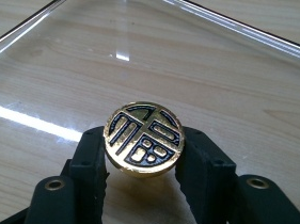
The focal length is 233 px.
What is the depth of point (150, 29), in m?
0.180
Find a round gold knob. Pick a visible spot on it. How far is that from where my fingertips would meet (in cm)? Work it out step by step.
Where the fingertips would meet: pixel (139, 141), depth ≈ 11.2 cm
Round gold knob: pixel (143, 138), depth ≈ 8.6 cm
Forward = object depth − fingertip depth = 8.6 − 11.2 = -2.6 cm
Right of the fingertips ≈ -0.1 cm
Down from the fingertips ≈ -0.3 cm
Total distance = √(forward² + right² + down²) = √((-2.6)² + (-0.1)² + (-0.3)²) = 2.6 cm
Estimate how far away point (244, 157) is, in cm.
12.6
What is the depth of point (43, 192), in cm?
6.3
